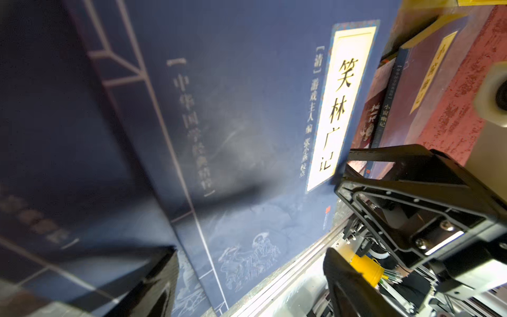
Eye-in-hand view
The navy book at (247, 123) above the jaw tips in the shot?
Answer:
Yes.
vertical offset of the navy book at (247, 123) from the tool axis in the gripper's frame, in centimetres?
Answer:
It's 6.6 cm up in the gripper's frame.
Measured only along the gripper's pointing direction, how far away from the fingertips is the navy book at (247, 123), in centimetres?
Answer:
Roughly 1.0 cm ahead of the tips.
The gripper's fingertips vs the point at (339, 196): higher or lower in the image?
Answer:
The gripper's fingertips are lower in the image.
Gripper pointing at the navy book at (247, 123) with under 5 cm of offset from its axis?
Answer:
No
